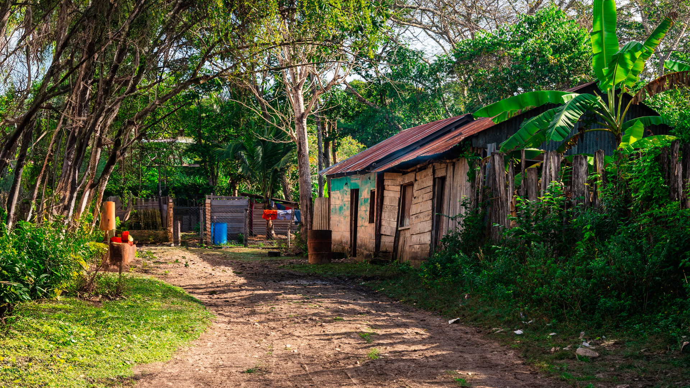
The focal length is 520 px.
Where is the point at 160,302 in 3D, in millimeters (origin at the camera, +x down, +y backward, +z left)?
(1589, -7590, 2701)

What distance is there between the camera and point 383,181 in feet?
48.5

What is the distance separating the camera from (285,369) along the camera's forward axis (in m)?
4.85

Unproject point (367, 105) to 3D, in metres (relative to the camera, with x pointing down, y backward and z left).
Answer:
(-4.35, -25.31, -1.12)

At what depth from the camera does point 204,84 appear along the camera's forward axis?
13117 millimetres

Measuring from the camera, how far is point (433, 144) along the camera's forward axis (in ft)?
44.2

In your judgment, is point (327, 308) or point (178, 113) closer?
point (327, 308)

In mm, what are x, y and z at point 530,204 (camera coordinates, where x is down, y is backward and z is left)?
(154, -7777, -2784)

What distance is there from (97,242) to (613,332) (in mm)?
8432

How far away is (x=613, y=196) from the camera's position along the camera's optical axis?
688 cm

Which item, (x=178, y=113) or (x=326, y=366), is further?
(x=178, y=113)

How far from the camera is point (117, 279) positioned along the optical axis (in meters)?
8.41

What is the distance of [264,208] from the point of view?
86.6ft

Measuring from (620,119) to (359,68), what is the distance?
13037 millimetres

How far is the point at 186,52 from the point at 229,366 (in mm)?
7486

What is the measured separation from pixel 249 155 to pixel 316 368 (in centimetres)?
2211

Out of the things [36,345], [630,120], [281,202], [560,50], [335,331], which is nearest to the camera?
[36,345]

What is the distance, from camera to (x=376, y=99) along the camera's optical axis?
2619cm

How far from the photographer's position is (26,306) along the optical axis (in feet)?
19.9

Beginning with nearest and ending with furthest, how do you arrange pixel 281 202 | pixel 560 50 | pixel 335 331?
pixel 335 331 → pixel 560 50 → pixel 281 202

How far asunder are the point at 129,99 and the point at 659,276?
11858 mm

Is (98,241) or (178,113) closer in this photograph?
(98,241)

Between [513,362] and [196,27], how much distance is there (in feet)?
25.8
